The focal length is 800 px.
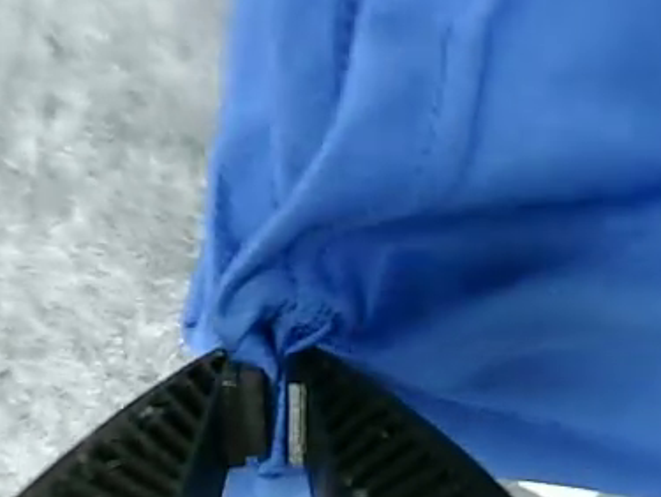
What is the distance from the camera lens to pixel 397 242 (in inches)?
5.11

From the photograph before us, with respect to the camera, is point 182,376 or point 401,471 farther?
point 182,376

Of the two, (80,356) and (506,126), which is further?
(80,356)

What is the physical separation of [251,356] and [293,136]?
1.42 inches

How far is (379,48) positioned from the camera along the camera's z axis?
11.5 cm

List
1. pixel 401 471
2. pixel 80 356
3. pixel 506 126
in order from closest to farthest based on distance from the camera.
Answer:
pixel 401 471
pixel 506 126
pixel 80 356

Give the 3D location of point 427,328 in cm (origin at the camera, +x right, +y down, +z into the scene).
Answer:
(1.6, 1.4, 13.6)

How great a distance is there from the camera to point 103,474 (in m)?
0.10

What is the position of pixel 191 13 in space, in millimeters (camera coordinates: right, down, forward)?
(-21, -35, 117)

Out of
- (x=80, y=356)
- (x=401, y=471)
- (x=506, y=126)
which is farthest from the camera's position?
(x=80, y=356)

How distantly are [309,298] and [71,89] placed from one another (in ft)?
0.17

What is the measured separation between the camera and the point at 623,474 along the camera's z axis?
0.15 m

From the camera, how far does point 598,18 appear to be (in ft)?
0.37

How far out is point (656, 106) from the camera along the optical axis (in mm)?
120

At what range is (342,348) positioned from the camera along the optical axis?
0.14 meters

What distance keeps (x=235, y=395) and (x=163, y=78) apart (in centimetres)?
4.9

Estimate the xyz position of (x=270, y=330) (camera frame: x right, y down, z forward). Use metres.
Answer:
(-0.010, 0.014, 0.133)

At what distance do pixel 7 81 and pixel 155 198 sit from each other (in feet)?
0.09

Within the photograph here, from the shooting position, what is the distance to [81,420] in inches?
6.00

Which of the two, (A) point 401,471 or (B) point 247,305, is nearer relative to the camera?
(A) point 401,471

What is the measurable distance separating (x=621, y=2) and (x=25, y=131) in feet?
0.30

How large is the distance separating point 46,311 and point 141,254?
0.02 metres

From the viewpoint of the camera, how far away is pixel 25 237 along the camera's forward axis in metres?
0.14
